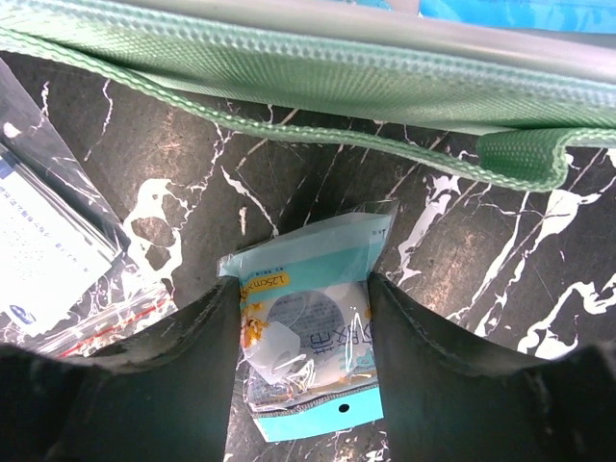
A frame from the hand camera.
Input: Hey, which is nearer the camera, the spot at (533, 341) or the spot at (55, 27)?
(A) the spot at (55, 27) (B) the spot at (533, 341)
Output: A
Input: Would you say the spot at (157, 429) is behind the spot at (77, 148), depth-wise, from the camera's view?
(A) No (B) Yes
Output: A
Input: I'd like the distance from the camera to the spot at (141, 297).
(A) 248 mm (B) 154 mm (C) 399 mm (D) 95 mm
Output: B
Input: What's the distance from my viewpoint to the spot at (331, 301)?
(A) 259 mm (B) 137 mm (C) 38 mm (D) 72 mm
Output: B
